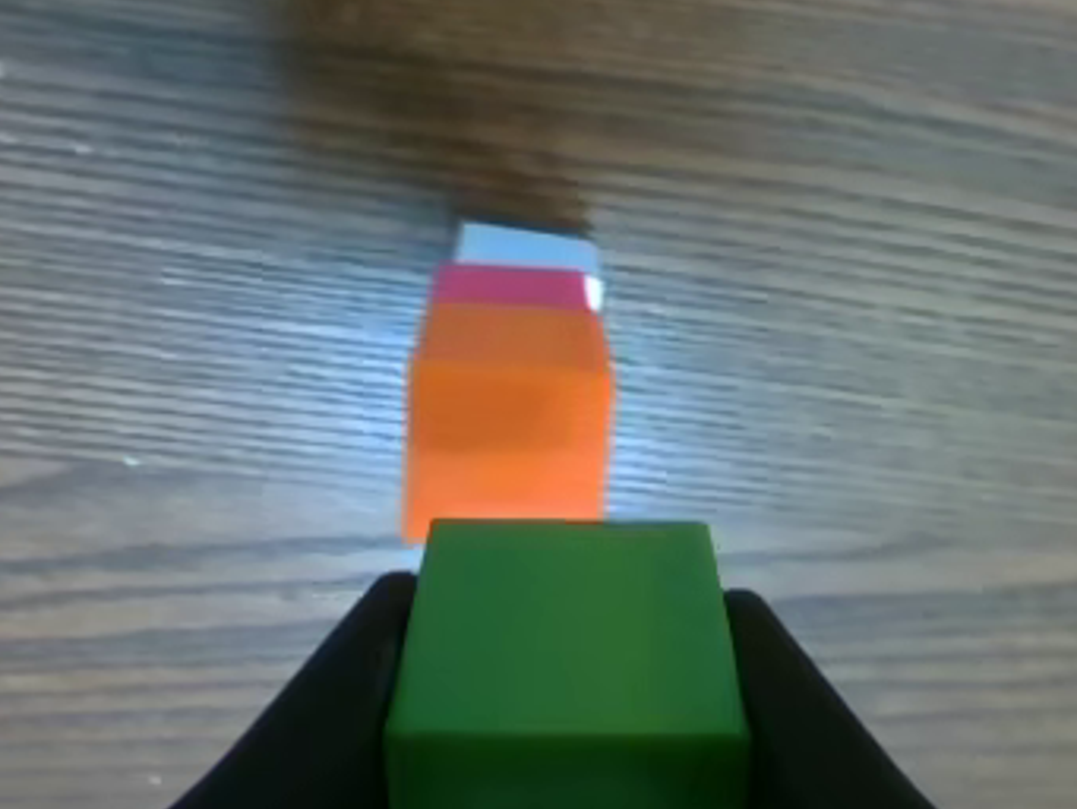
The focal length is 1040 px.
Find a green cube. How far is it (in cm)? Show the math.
Location: (570, 725)
Endpoints: (396, 699), (740, 699)
Size in the image = 740 - 396 = 344 px
True size ≈ 2.6 cm
Depth = focal length * true size / size in the image = 1040 * 2.6 / 344 = 7.9 cm
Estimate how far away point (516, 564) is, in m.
0.09
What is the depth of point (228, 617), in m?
0.23
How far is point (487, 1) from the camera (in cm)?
18.5
